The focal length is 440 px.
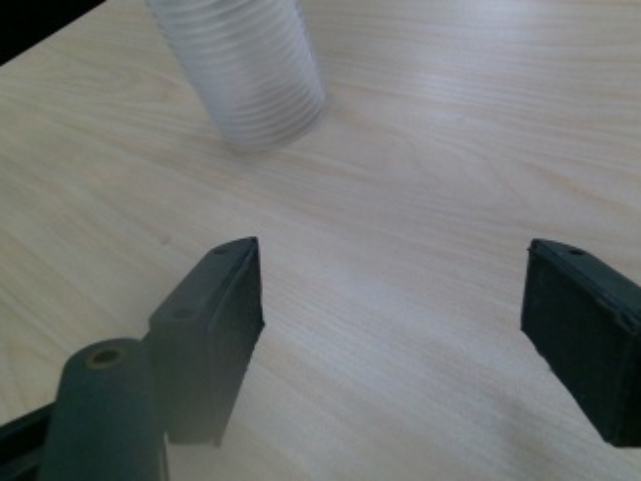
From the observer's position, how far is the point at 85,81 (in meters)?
0.391

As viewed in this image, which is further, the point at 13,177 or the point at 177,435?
the point at 13,177

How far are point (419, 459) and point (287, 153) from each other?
0.546 feet

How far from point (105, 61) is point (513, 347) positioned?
0.425 m

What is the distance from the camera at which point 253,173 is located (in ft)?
0.779

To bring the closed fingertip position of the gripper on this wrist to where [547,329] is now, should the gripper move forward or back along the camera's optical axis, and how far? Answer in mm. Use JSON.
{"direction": "back", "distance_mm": 22}

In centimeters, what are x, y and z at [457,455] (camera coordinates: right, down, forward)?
(4.0, 6.3, 12.4)

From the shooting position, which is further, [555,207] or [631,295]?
[555,207]

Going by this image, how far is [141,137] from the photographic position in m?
0.299

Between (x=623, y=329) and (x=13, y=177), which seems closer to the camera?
(x=623, y=329)

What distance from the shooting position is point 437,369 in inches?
5.57

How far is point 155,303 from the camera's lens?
199 mm

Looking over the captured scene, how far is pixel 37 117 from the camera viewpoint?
372mm

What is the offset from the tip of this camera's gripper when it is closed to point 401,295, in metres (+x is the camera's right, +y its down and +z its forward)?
(0.013, 0.012, 0.052)

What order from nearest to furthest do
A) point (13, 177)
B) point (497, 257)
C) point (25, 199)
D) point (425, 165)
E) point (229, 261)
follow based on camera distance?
point (229, 261), point (497, 257), point (425, 165), point (25, 199), point (13, 177)

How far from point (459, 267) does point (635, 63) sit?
0.148 m

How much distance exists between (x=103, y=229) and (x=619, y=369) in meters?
0.247

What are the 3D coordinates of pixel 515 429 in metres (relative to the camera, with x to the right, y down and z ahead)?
(0.057, 0.056, 0.123)

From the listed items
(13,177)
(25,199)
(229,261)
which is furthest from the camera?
(13,177)

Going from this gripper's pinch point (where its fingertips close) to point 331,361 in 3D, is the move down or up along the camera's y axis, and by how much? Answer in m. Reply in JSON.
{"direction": "down", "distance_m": 0.035}

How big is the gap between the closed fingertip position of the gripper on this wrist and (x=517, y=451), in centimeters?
6.5

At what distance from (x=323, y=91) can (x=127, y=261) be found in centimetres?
14.1

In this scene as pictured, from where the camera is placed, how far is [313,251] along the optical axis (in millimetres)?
190

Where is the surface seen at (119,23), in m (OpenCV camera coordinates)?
(-0.209, -0.227, 0.468)

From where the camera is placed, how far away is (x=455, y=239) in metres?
0.171

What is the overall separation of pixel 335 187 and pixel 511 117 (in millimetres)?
93

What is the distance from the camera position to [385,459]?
129 millimetres
